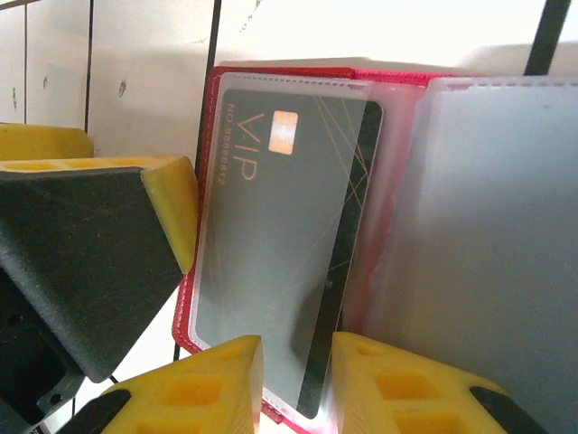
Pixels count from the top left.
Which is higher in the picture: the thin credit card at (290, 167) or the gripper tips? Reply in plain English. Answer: In the picture, the thin credit card at (290, 167) appears higher than the gripper tips.
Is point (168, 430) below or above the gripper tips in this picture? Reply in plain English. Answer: Point (168, 430) appears below the gripper tips in the picture.
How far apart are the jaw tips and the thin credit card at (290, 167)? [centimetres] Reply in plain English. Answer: Straight-line range from the fingertips to the thin credit card at (290, 167): 4.9 centimetres.
